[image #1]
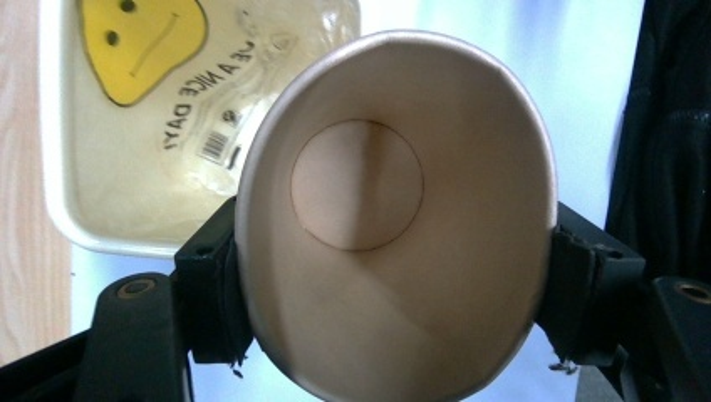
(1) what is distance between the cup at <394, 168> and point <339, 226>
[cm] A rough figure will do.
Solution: 3 cm.
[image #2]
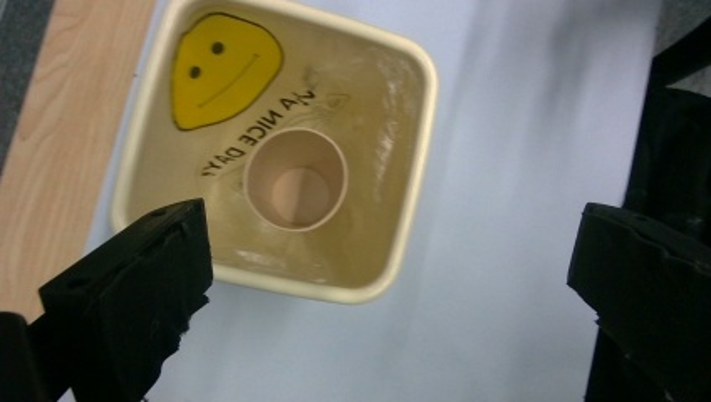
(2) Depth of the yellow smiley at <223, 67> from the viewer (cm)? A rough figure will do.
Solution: 24 cm.
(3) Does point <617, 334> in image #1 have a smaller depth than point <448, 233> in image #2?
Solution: Yes.
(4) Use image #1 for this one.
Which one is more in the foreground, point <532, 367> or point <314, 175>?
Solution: Point <314, 175>.
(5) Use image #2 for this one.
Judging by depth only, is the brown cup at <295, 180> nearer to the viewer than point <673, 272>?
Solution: No.
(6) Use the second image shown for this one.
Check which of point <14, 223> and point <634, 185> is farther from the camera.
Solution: Point <634, 185>.
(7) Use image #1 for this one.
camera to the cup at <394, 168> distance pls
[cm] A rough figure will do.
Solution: 14 cm.
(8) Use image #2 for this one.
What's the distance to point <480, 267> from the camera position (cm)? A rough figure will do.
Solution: 36 cm.
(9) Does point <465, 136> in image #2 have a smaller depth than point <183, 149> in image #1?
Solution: No.
